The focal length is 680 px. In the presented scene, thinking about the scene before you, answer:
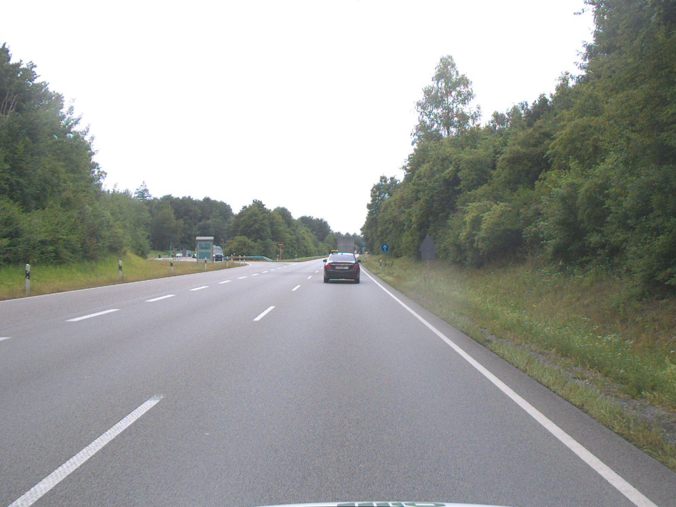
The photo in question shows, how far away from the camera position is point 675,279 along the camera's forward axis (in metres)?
13.1

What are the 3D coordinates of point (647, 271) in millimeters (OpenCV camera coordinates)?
(6653, 377, 14525)

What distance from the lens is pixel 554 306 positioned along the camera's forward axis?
1777 centimetres

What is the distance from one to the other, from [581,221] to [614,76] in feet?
22.7

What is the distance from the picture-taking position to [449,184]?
1794 inches

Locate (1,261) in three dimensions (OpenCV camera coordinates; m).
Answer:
(-14.78, 0.34, 30.32)

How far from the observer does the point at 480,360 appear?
32.2 feet

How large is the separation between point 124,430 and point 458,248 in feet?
108

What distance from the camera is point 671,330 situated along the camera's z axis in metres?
12.3

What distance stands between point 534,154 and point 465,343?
21482 mm

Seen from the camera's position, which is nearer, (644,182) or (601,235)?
(644,182)

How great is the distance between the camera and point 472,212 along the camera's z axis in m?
32.5

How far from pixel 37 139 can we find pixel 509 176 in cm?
2817

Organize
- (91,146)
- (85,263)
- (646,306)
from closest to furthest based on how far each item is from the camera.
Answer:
1. (646,306)
2. (85,263)
3. (91,146)

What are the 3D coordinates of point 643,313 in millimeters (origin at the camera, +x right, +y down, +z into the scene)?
(6372, 1197, 14071)

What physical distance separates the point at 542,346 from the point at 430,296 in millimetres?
13036

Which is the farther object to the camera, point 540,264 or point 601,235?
point 540,264

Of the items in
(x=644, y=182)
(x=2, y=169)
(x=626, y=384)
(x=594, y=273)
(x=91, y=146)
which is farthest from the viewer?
(x=91, y=146)

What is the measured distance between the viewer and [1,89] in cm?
5287

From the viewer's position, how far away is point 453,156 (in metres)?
44.6

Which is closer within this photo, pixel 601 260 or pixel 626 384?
pixel 626 384

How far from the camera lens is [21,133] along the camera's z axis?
40618mm

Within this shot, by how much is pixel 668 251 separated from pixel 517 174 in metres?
17.3
